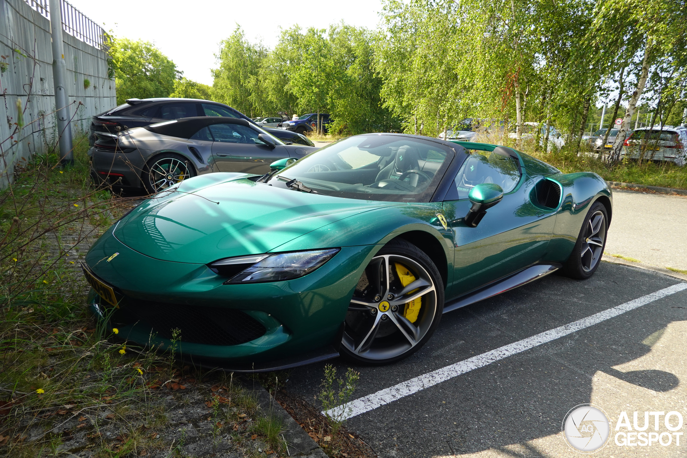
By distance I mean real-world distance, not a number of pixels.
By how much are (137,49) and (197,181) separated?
81606 millimetres

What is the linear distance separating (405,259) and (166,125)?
5.15m

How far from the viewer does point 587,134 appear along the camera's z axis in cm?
2375

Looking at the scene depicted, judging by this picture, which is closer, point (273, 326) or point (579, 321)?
point (273, 326)

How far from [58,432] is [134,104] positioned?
22.9 ft

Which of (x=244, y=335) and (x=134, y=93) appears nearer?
(x=244, y=335)

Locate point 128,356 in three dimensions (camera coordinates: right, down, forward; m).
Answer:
(-1.05, 0.62, 2.24)

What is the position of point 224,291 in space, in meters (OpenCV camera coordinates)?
(-0.53, 0.28, 2.03)

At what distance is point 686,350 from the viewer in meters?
2.99

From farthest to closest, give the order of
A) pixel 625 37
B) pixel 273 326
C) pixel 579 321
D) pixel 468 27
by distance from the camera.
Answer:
pixel 468 27 → pixel 625 37 → pixel 579 321 → pixel 273 326

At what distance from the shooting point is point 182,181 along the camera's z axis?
340 cm

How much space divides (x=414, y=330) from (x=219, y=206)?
135cm

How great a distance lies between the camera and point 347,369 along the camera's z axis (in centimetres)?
250

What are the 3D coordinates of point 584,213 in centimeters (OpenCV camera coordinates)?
(213, -14, 406)

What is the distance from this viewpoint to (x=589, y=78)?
464 inches

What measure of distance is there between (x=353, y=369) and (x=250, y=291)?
855 millimetres

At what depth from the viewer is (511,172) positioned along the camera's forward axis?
11.8ft

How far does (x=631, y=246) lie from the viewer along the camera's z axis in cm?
570

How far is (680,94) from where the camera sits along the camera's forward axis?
37.7ft

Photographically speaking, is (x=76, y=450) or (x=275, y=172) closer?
(x=76, y=450)

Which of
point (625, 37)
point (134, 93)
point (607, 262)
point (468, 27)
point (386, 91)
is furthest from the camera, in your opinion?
point (134, 93)

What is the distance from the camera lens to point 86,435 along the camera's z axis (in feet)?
5.67

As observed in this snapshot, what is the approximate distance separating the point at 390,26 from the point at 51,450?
26531 mm
